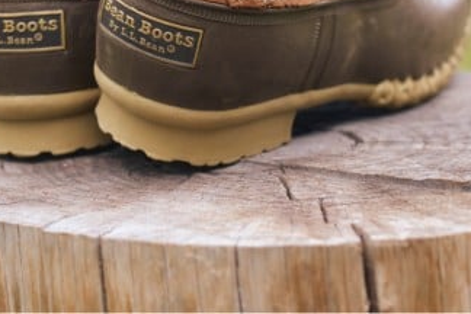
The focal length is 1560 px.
Q: What distance separates the tan rubber outsole @ 240,122 from the camera?
A: Approximately 84.6 centimetres.
